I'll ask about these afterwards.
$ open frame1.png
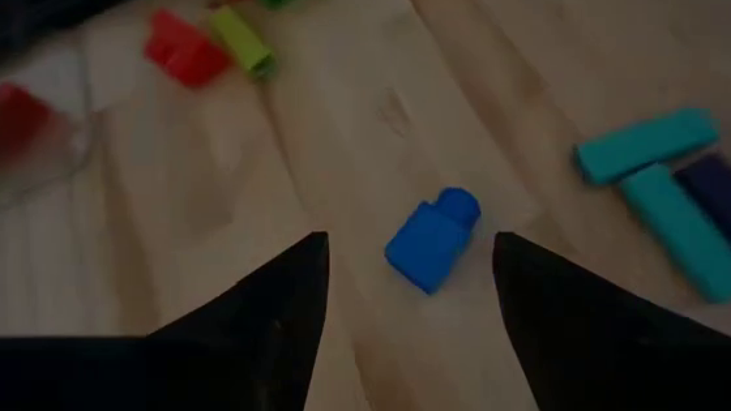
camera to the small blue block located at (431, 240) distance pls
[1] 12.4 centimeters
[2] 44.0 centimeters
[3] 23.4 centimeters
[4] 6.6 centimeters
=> [3] 23.4 centimeters
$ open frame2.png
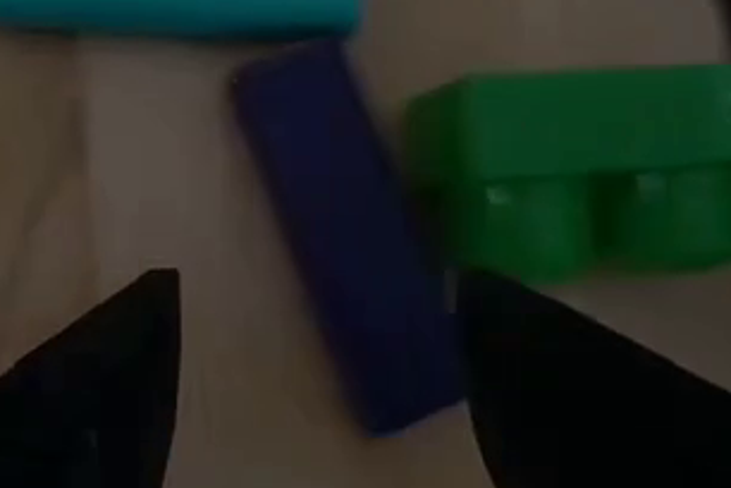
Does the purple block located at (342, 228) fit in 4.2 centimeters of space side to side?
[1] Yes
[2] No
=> [1] Yes
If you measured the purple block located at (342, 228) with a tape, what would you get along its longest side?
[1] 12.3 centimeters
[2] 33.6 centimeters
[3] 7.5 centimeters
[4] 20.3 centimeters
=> [3] 7.5 centimeters
